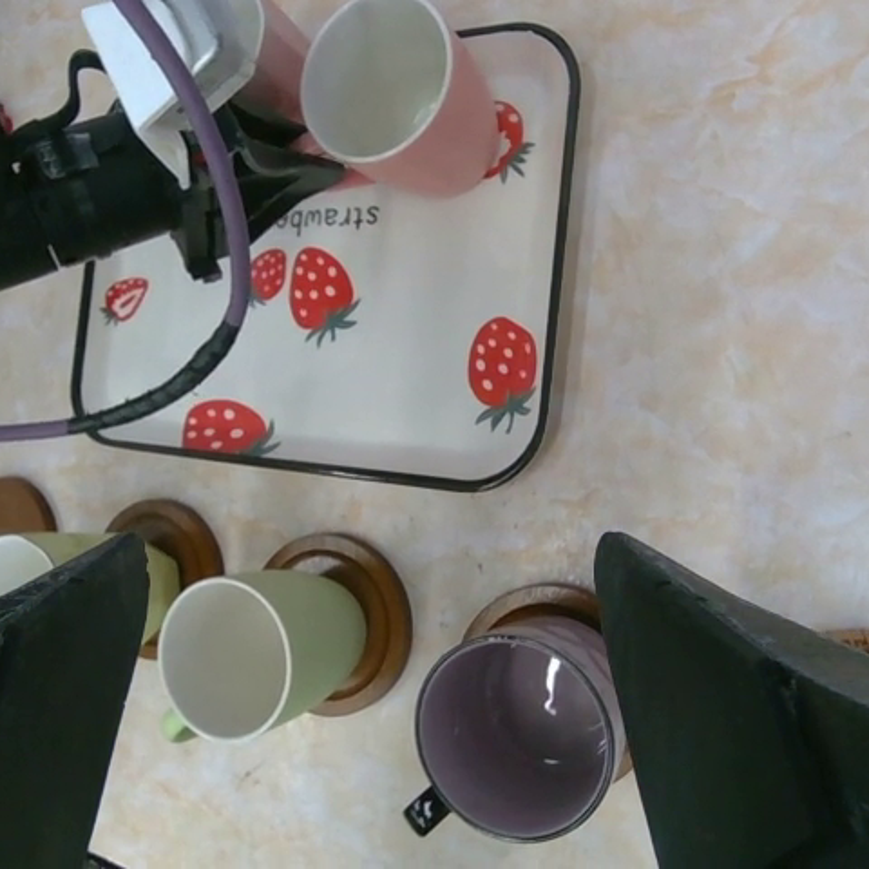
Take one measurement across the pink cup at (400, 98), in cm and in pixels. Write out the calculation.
Actual span ≈ 9.9 cm
Endpoints: (301, 98), (491, 98)
Apparent span = 491 − 301 = 190 px
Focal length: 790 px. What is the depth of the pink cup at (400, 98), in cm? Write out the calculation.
Distance = focal length × actual span / apparent span = 790 × 9.9 / 190 = 41.2 cm
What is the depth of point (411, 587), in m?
0.47
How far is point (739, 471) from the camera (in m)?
0.39
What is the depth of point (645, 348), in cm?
41.7
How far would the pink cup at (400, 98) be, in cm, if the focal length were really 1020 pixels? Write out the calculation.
Distance = focal length × actual span / apparent span = 1020 × 9.9 / 190 = 53.1 cm
